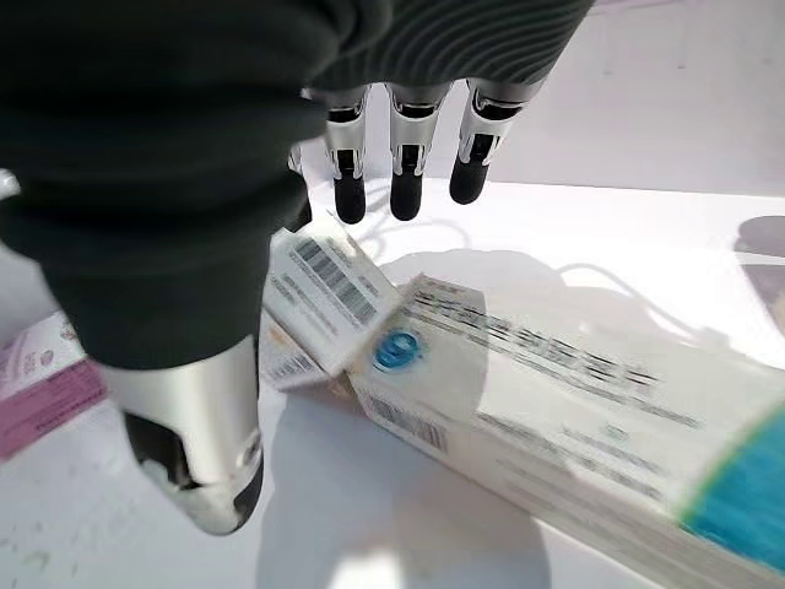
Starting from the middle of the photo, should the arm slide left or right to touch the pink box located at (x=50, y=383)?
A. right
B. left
B.
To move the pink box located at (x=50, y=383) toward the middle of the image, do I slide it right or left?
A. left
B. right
B.
